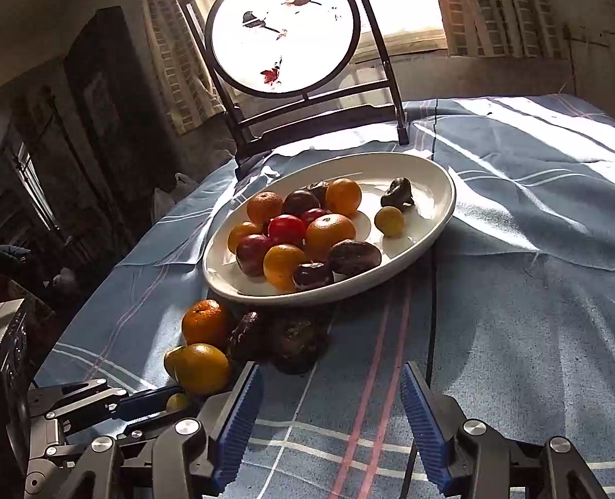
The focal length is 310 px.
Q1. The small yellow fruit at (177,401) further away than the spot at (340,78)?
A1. no

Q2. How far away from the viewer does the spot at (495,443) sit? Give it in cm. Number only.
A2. 5.8

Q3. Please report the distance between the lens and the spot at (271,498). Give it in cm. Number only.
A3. 11.9

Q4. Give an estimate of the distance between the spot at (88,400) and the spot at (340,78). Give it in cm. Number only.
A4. 131.0

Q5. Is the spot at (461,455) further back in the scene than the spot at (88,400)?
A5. no

